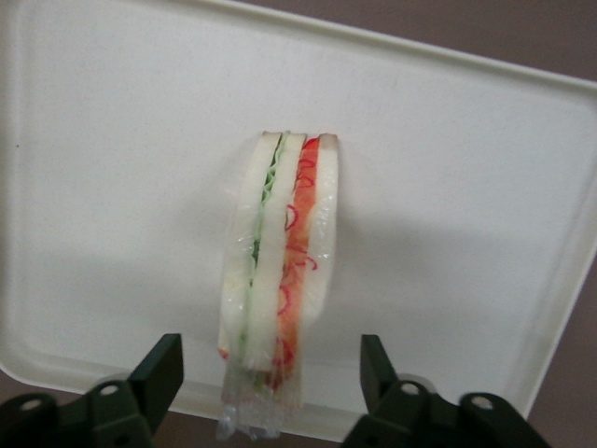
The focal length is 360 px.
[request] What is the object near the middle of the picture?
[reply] A wrapped sandwich
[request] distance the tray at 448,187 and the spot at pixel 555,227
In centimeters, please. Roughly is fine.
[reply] Roughly 7 centimetres
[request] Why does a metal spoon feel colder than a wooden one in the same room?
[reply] Metal conducts heat away from your hand faster than wood does.
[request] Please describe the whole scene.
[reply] A sandwich in clear plastic wrap, with green and orange-red layers between white bread, lies on a white tray. The tray sits on a brownish surface. Two black gripper fingers reach in from the bottom of the view.
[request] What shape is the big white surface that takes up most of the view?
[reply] It is a rectangle with rounded corners.
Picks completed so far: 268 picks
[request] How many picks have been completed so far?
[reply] 268 picks
